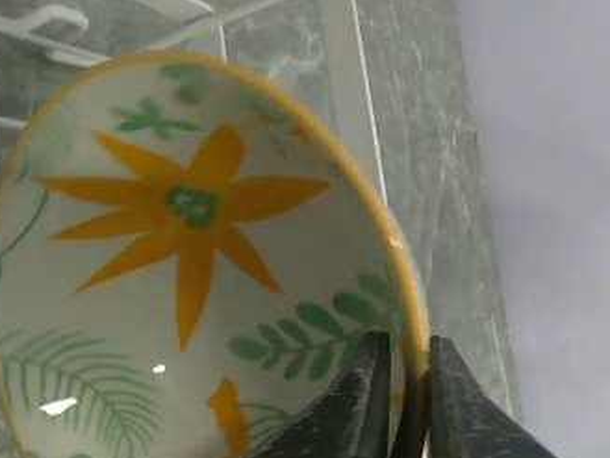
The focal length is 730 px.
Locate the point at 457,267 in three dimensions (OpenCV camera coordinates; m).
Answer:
(0.123, 0.031, 0.575)

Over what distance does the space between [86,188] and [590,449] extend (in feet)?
2.00

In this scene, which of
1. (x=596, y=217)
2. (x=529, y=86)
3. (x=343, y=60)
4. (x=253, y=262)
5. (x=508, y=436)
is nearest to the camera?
(x=508, y=436)

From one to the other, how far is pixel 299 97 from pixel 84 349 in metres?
0.26

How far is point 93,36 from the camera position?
0.992 ft

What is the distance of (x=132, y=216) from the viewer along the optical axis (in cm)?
18.4

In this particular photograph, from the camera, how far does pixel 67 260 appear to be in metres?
0.19

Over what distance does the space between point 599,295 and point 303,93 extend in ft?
1.25

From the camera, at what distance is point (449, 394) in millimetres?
109

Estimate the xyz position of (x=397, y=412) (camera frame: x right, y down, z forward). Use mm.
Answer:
(17, 34, 132)

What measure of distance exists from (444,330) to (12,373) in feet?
1.27

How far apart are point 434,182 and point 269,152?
41.9 cm

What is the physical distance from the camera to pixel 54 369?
19.0 centimetres

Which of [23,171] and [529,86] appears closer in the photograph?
[23,171]

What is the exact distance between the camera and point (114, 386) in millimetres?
190

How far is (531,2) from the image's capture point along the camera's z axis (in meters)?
0.70

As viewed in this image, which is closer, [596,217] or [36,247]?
[36,247]

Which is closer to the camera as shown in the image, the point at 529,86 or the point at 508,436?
the point at 508,436

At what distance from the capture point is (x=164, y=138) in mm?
172

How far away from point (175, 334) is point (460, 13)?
630 millimetres

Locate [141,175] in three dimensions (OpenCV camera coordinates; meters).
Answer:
(-0.037, -0.012, 0.178)

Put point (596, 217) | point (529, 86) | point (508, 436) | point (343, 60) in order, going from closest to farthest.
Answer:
point (508, 436), point (343, 60), point (596, 217), point (529, 86)

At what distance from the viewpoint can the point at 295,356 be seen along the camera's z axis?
0.575 ft
